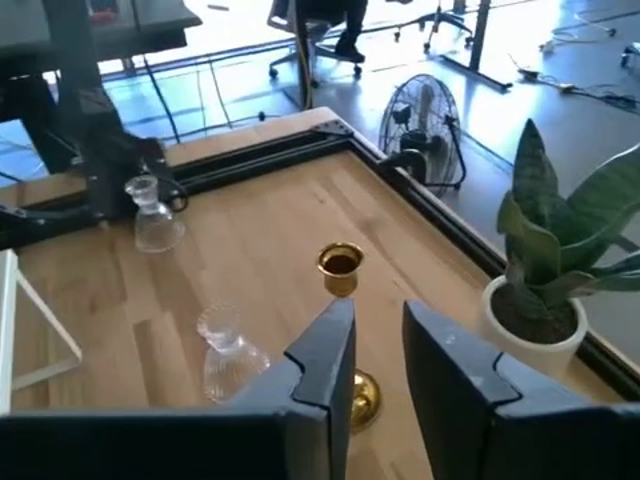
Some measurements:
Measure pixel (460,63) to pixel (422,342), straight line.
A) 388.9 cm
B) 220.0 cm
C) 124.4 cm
A) 388.9 cm
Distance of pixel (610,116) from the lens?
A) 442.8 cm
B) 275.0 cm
B) 275.0 cm
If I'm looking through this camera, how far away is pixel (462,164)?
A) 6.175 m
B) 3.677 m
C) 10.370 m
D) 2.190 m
D) 2.190 m
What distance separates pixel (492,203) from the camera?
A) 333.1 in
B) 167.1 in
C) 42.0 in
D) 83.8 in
D) 83.8 in
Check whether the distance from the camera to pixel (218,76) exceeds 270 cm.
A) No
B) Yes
B) Yes
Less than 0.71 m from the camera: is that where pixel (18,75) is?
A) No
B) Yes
A) No
